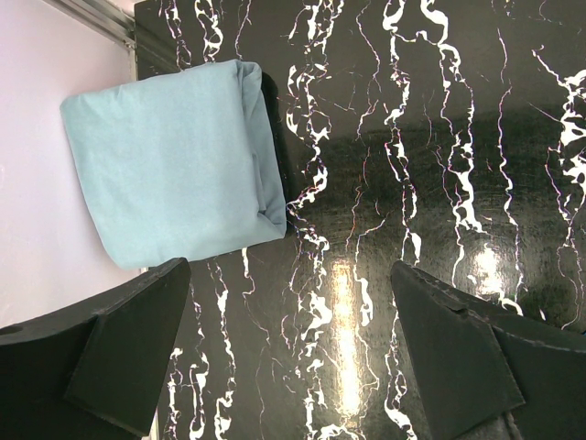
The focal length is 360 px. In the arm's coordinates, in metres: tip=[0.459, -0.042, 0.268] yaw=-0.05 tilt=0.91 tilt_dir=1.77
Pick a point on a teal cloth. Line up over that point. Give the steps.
Teal cloth: pixel (174, 150)
Spot straight below the gripper: (361, 243)
Error right in the image ~ -0.195 m
Error up in the image ~ 0.099 m
Image right, in the arm's axes = (cos(yaw), sin(yaw)) = (cos(-0.05), sin(-0.05)) = (0.999, -0.050)
Image up, in the arm's axes = (-sin(yaw), cos(yaw)) = (0.050, 0.999)
Move = error right * image right + error up * image up = -0.195 * (0.999, -0.050) + 0.099 * (0.050, 0.999) = (-0.190, 0.109) m
New position = tip + move = (0.459, -0.042) + (-0.190, 0.109) = (0.269, 0.067) m
Distance to move = sqrt((-0.190)**2 + 0.109**2) = 0.219 m
Already lined up (within 0.02 m)? 0.219 >= 0.02, so no
